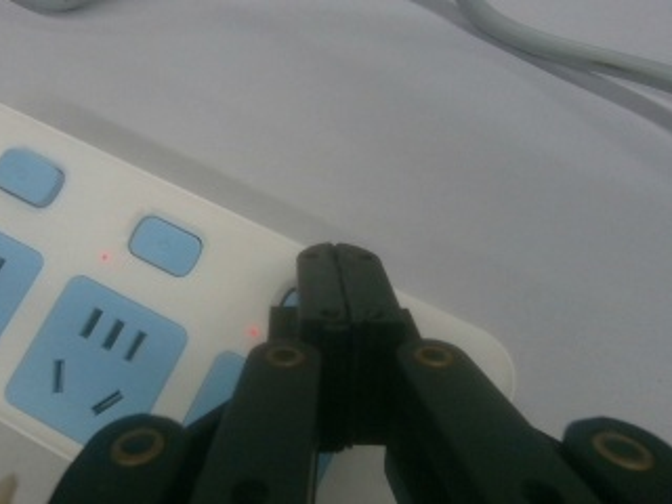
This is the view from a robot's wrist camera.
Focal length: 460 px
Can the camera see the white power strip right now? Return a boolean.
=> True
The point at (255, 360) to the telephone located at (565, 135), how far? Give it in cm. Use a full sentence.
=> I don't see the telephone anywhere in the frame.
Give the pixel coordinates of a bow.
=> This image doesn't seem to have a bow in it.
